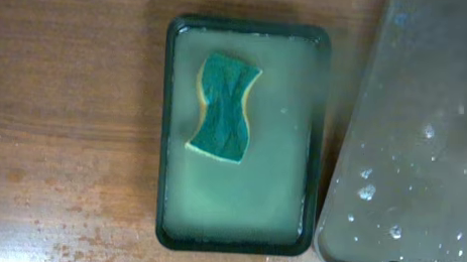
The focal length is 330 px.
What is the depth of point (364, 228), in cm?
43.3
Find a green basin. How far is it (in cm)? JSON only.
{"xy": [237, 207], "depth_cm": 42.1}
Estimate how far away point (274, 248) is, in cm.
42.4
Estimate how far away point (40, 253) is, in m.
0.412
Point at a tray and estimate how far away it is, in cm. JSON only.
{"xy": [445, 136], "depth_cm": 42.9}
